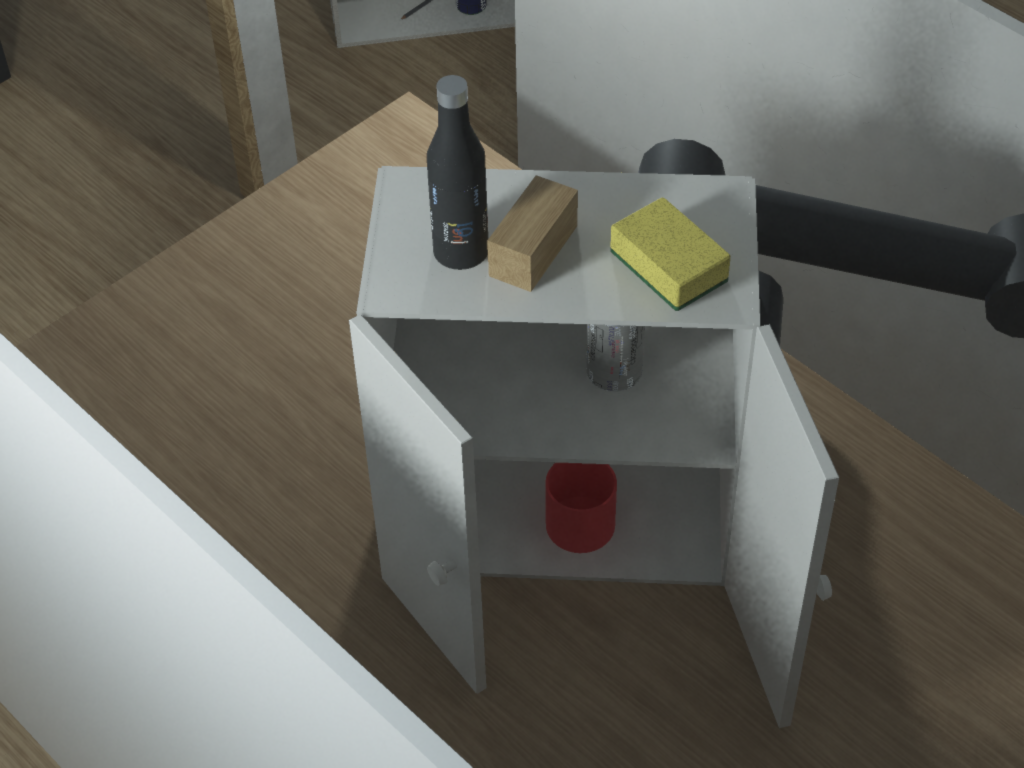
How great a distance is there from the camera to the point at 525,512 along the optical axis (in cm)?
236.0

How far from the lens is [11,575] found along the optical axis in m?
2.344

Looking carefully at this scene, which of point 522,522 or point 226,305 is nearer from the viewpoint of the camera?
point 522,522

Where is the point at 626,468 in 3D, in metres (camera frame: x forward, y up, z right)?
(2.402, -0.109, 0.148)

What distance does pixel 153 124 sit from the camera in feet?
12.680

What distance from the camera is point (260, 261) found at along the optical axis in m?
2.659

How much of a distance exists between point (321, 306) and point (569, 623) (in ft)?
2.043

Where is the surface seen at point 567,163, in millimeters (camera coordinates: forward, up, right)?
(3132, 371, 93)

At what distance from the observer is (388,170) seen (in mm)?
2077

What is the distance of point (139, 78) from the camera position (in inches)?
155.84

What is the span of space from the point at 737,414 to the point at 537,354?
259 mm

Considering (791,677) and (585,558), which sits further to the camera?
(585,558)

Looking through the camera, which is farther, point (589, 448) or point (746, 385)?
point (589, 448)

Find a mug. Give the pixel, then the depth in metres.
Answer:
(580, 505), 2.361 metres

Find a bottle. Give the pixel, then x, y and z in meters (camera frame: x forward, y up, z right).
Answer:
(457, 181), at (1.878, 0.204, -0.055)

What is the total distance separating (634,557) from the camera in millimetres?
2313

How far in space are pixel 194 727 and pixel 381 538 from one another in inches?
12.55

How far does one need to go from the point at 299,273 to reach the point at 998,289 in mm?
978

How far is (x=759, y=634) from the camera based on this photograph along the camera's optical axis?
7.103 feet
